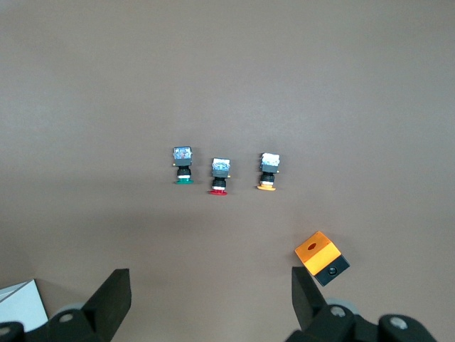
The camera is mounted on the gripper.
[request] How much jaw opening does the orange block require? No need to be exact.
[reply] About 7 cm.
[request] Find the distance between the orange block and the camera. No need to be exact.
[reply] About 55 cm.
